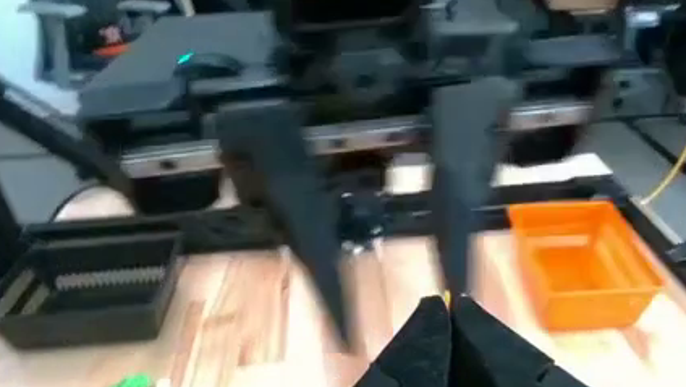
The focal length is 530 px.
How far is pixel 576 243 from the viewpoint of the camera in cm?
56.8

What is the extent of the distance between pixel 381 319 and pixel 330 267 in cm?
37.2

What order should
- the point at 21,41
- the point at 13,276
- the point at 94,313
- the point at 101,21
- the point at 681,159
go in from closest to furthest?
the point at 94,313, the point at 13,276, the point at 681,159, the point at 101,21, the point at 21,41

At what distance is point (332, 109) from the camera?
0.19 meters

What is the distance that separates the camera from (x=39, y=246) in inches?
23.43

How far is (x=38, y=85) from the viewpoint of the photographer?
265.5 cm

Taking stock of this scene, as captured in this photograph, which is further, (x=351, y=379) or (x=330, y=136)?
(x=351, y=379)

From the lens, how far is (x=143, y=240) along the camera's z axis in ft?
1.93

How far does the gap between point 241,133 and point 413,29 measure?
0.07 metres

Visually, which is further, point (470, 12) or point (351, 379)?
point (470, 12)

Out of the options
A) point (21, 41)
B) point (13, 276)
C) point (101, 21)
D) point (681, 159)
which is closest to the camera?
point (13, 276)

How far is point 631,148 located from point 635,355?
8.421ft

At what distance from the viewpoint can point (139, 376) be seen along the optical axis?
470 mm

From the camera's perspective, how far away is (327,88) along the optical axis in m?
0.19

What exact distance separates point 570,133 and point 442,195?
0.269 feet

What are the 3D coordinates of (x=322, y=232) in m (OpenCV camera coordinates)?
(-0.005, 0.012, 0.156)

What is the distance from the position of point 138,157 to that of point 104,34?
9.237ft

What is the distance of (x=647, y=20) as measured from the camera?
1960 millimetres

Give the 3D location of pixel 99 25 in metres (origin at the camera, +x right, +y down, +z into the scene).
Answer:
(-1.141, -0.791, 2.673)

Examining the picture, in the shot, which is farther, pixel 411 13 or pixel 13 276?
pixel 13 276

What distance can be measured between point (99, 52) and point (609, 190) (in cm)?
260.2

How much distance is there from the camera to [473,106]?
171 mm

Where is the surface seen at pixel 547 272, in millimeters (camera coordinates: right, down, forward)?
(222, 86, 543)
